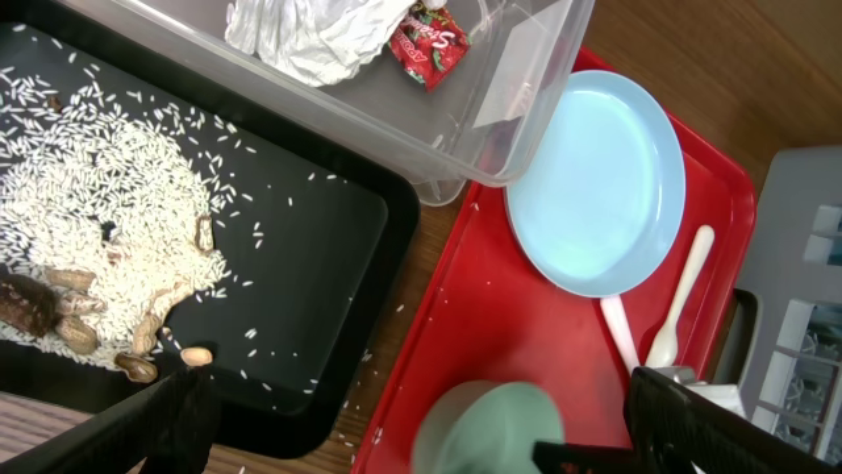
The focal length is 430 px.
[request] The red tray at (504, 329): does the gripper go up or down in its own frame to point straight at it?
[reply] down
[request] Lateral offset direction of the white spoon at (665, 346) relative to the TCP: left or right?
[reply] right
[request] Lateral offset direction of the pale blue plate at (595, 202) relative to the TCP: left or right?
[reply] right
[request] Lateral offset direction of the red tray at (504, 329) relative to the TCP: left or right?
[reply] right
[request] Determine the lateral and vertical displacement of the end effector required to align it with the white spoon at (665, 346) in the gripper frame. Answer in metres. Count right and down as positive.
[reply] (0.23, 0.19)
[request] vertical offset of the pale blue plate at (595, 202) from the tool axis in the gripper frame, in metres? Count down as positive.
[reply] 0.06
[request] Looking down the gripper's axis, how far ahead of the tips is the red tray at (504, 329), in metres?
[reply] 0.21
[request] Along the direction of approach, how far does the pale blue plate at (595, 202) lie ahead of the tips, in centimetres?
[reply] 27
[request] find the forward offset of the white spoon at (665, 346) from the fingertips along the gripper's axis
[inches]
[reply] 9
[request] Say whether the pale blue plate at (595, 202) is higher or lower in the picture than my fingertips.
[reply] higher
